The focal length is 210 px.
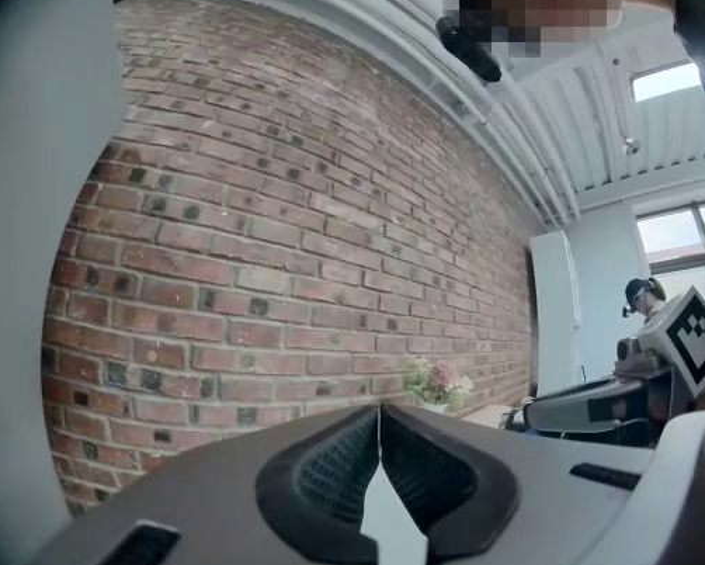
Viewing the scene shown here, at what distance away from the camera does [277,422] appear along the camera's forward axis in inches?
16.54

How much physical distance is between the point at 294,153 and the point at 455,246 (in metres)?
0.734

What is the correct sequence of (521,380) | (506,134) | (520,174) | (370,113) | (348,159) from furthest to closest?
(520,174) → (506,134) → (521,380) → (370,113) → (348,159)

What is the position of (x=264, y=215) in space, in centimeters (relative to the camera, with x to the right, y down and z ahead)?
(-21.5, -16.4, 50.4)

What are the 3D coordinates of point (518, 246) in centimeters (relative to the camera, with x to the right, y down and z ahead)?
(129.7, -31.1, 138.4)

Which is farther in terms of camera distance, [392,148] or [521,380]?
[521,380]

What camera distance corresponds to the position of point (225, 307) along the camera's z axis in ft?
1.399

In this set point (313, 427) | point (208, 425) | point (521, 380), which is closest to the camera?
point (313, 427)

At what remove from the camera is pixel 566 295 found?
1081mm

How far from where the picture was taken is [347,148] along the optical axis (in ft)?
2.216

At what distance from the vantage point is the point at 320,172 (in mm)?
606

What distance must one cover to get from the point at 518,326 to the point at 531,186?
4.802 feet

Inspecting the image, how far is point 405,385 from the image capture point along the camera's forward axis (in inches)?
23.99

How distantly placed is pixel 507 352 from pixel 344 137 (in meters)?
1.359

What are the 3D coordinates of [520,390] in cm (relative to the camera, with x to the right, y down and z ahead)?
(112.6, 71.8, 107.0)

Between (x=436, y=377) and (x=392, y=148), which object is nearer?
(x=436, y=377)

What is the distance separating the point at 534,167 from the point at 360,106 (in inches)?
66.85

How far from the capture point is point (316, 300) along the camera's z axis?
52.9cm

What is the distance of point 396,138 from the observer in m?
0.825

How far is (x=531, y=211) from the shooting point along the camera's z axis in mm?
1894

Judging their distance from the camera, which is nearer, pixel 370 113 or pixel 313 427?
pixel 313 427

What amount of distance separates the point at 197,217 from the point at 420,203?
74.9 centimetres

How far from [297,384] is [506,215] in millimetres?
1734
